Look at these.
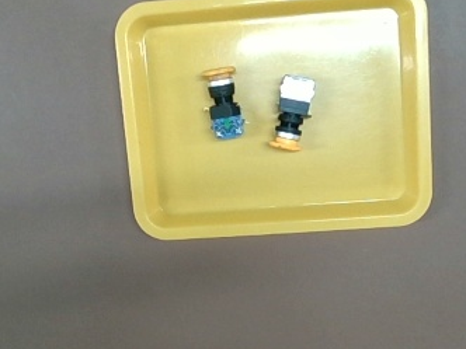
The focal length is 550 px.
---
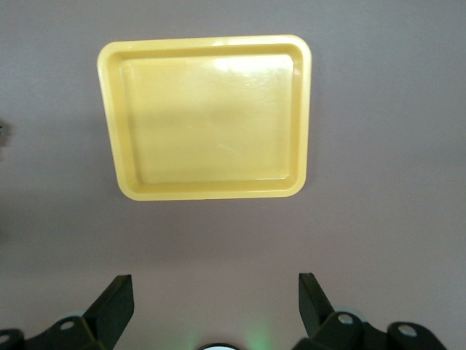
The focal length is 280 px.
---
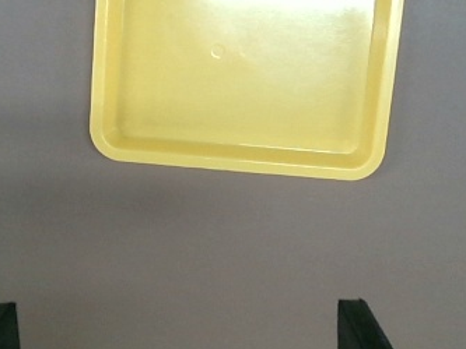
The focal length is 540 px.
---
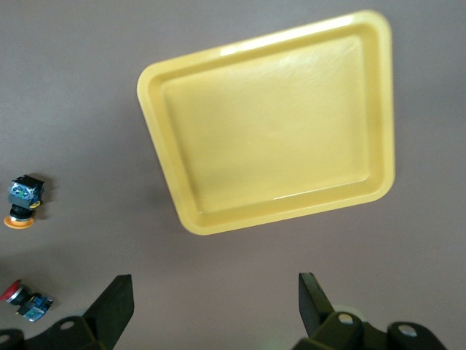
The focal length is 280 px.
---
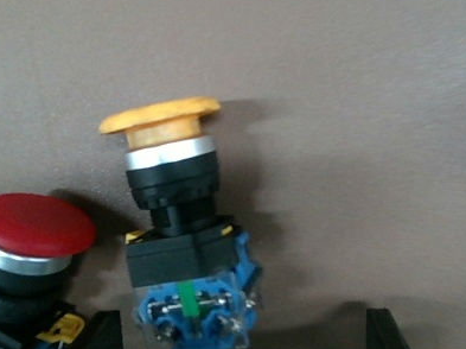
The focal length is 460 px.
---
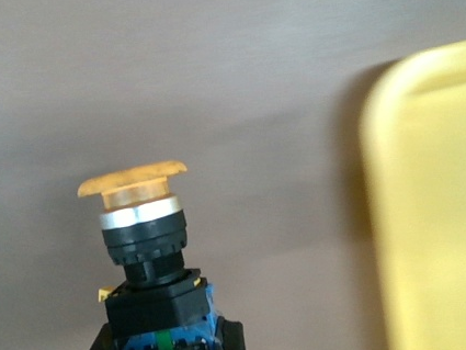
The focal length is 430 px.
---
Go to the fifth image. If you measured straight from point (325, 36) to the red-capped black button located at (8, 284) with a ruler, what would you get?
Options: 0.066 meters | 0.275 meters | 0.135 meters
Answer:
0.135 meters
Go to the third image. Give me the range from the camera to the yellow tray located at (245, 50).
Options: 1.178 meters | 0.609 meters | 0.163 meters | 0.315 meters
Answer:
0.609 meters
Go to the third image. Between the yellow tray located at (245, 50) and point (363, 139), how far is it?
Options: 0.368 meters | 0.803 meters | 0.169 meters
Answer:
0.169 meters
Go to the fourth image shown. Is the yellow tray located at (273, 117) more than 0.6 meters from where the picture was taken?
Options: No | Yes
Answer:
No
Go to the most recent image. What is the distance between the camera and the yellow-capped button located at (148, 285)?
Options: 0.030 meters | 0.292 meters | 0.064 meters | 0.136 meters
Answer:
0.136 meters
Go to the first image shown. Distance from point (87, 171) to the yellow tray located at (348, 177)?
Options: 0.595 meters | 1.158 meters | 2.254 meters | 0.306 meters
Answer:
0.306 meters
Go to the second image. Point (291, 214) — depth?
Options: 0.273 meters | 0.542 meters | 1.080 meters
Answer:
0.542 meters
